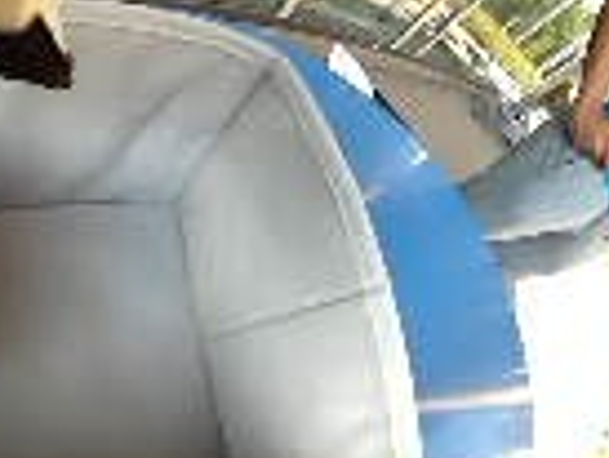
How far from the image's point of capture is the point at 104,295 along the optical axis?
189 millimetres

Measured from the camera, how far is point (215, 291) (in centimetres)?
19.7

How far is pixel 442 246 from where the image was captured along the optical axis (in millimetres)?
477

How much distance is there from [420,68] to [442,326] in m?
2.915

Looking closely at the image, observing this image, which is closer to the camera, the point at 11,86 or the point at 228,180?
the point at 11,86

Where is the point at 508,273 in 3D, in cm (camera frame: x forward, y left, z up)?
(92.8, -61.4, -11.7)

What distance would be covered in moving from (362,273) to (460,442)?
1.221ft

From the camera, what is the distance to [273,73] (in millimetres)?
145

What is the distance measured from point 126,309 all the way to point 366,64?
2562 millimetres

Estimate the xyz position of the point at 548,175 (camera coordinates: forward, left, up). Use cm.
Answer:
(70.5, -57.6, 13.6)

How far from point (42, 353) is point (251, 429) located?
0.133m

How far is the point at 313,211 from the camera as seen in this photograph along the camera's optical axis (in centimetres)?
14.2

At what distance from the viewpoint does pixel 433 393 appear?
1.142ft

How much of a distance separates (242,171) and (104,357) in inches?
5.53

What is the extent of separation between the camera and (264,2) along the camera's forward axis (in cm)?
153.4

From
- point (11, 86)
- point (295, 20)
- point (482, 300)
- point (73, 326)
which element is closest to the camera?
point (11, 86)

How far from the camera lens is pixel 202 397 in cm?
19.7

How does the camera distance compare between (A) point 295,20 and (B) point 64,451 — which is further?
(A) point 295,20

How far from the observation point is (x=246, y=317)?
0.173 meters

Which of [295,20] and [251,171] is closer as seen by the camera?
[251,171]

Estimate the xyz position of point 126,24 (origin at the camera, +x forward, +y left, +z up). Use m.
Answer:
(0.104, 0.063, 0.079)

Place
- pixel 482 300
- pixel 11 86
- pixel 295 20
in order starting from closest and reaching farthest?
pixel 11 86, pixel 482 300, pixel 295 20

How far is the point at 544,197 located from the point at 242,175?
2.704 ft
